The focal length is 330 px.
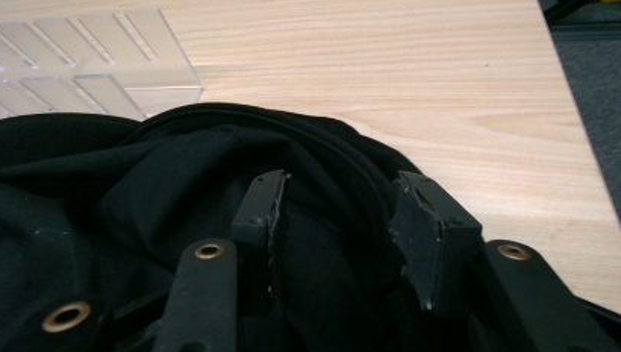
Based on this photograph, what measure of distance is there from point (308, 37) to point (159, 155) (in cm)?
17.5

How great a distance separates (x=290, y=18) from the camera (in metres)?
0.303

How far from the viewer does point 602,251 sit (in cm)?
15.3

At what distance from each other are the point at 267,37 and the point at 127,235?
207 millimetres

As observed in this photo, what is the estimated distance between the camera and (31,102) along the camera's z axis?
21.3 centimetres

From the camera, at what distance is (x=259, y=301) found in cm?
7.8

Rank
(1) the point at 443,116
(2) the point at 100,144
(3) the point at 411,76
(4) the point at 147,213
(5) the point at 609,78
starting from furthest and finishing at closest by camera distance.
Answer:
1. (5) the point at 609,78
2. (3) the point at 411,76
3. (1) the point at 443,116
4. (2) the point at 100,144
5. (4) the point at 147,213

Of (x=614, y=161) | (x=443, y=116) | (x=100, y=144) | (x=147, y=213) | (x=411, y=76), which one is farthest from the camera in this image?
(x=614, y=161)

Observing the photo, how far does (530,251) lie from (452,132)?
14.7cm

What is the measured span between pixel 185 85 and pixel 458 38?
219 mm

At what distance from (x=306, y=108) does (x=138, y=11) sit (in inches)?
4.97

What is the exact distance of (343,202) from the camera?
16.0cm

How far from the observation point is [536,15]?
24.9 centimetres

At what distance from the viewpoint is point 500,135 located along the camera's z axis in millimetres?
196

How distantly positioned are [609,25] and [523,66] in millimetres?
1170

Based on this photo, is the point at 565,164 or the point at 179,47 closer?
the point at 565,164

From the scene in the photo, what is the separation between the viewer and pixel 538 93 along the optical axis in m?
0.208

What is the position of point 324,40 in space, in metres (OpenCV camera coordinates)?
(0.012, -0.114, 0.276)

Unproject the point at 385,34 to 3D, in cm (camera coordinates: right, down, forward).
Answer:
(6.1, -11.6, 26.7)

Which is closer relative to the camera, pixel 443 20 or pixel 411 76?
pixel 411 76

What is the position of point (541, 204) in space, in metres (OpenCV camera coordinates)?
(0.120, 0.015, 0.170)

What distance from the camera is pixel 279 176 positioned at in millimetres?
103
